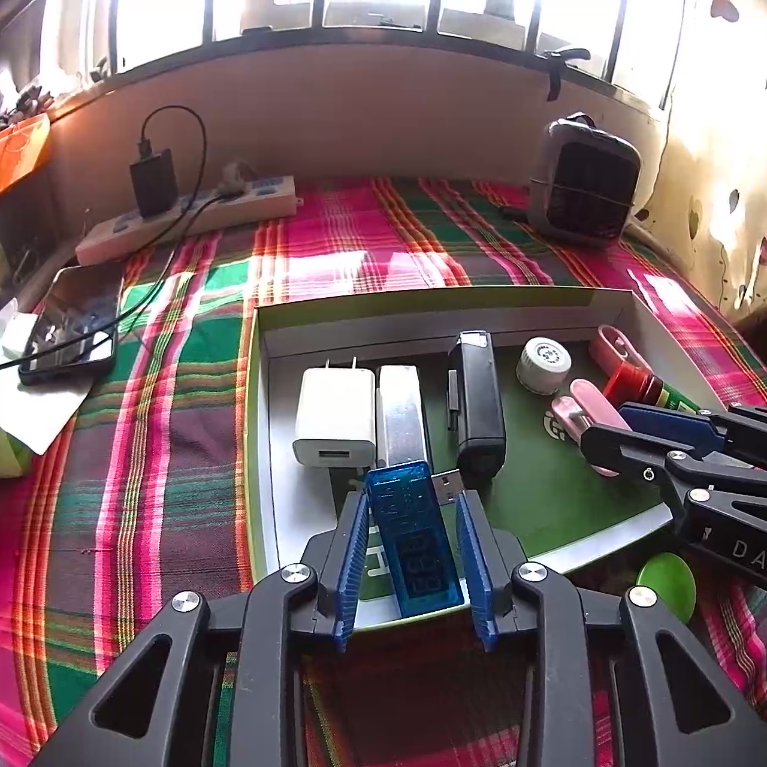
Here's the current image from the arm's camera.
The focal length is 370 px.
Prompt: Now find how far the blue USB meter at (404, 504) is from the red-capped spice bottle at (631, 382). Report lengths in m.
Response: About 0.134 meters, straight-line.

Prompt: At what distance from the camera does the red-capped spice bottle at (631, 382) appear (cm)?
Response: Looks like 16.7 centimeters.

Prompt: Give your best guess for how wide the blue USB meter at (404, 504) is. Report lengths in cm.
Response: Probably around 2.1 centimeters.

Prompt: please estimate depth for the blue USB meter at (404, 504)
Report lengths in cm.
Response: The depth is 12.0 centimeters.

